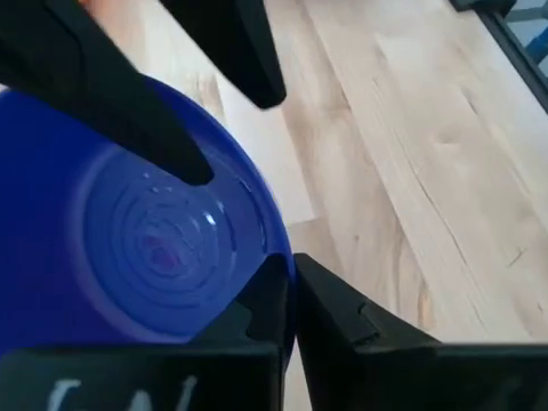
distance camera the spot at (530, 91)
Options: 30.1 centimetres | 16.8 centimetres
30.1 centimetres

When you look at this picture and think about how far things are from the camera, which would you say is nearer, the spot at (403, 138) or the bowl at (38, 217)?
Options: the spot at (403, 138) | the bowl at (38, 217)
the bowl at (38, 217)

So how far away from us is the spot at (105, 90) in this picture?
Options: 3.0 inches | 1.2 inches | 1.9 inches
3.0 inches

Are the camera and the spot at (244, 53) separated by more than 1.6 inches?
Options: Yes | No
Yes

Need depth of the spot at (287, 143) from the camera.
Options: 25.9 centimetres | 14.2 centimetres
25.9 centimetres

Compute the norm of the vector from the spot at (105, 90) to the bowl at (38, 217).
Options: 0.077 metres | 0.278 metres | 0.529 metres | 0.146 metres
0.077 metres

